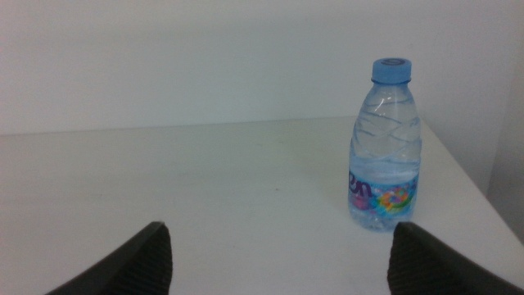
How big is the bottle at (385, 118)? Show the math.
Physical size ≈ 16.9 cm
Edge pixels: (382, 230), (388, 58)
Size in pixels = sqrt((388 - 382)^2 + (230 - 58)^2) = 172 px
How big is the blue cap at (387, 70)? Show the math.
Physical size ≈ 3.1 cm
Edge pixels: (372, 70), (410, 70)
Size in pixels = 410 - 372 = 38 px
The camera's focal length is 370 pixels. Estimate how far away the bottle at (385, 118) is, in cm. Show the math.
Distance from the camera = focal length * physical size / size in pixels = 370 * 16.9 / 172 = 36.4 cm
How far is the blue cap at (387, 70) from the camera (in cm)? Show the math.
Distance from the camera = focal length * physical size / size in pixels = 370 * 3.1 / 38 = 30.2 cm
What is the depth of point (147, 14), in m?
0.577
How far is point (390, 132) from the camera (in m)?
0.333
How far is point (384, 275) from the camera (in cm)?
33.3
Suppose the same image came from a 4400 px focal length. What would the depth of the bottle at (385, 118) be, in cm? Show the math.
Distance from the camera = focal length * physical size / size in pixels = 4400 * 16.9 / 172 = 432.3 cm
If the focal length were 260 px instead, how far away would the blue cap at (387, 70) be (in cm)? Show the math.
Distance from the camera = focal length * physical size / size in pixels = 260 * 3.1 / 38 = 21.2 cm
